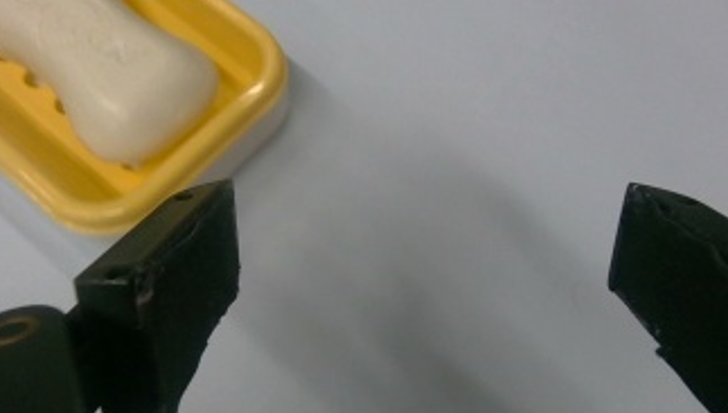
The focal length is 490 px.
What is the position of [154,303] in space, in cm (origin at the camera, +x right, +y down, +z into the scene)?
(-2.9, 1.4, 6.9)

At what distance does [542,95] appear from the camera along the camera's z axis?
0.223 meters

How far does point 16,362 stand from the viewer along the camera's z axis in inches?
2.39

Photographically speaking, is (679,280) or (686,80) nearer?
(679,280)

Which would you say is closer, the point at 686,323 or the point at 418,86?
the point at 686,323

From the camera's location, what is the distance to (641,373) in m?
0.185

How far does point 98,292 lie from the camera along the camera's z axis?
0.067 meters

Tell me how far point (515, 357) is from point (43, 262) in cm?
17.4

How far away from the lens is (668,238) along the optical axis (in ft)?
0.256

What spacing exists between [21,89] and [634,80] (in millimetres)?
264

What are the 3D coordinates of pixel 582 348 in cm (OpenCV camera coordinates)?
(8.3, 5.4, 18.6)

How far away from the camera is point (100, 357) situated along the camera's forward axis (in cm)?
7.0

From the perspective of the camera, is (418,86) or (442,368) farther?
(418,86)

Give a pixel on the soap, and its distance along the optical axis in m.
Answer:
(84, 46), 0.158 m

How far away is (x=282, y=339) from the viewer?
17.6 centimetres

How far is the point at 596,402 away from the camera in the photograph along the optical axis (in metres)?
0.180

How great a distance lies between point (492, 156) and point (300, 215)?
0.085 m

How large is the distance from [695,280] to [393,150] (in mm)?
142
